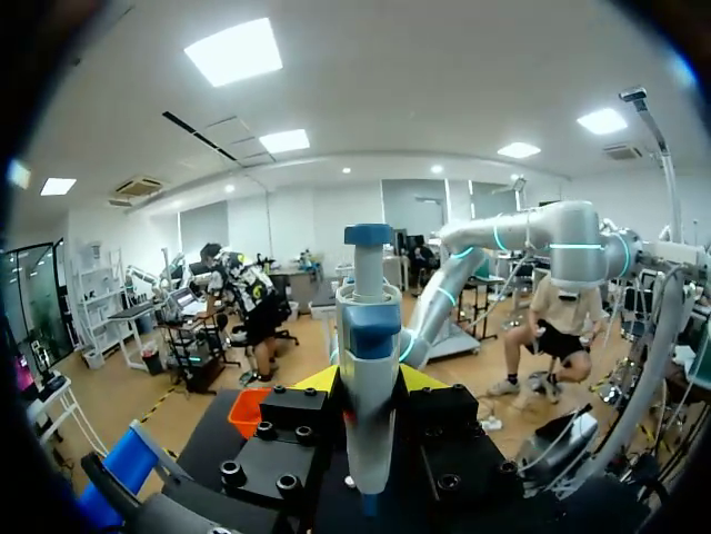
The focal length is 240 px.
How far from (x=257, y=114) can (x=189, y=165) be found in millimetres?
1592

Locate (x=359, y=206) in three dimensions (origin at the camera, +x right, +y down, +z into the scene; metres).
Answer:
(-0.165, -1.622, 5.182)

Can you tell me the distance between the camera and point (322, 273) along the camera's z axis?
4.959 meters

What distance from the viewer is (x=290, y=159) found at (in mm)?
3341

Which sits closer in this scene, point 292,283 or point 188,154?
point 188,154

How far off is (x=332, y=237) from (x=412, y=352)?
4836mm

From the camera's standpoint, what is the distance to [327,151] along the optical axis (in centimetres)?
332.5

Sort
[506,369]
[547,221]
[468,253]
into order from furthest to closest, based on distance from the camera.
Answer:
[506,369], [468,253], [547,221]

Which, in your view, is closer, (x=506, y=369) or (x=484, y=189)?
(x=506, y=369)

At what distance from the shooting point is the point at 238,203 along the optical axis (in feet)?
15.824

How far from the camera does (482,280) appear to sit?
89.55 inches

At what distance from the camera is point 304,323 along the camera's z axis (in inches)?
137.76

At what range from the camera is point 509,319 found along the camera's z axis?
287.4cm

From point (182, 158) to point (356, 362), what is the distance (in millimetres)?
3555

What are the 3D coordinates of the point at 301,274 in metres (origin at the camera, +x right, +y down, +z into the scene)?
(-1.070, -0.063, 3.789)

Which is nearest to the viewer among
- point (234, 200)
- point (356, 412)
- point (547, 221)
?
point (356, 412)

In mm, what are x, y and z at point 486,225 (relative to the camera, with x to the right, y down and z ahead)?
(313, -139, 554)

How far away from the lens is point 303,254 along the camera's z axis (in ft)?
13.310

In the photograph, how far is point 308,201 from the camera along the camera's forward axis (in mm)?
5009

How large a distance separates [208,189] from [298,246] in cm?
238.9

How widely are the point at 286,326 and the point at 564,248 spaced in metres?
3.554

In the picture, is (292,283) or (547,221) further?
(292,283)

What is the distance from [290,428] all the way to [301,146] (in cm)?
346.4
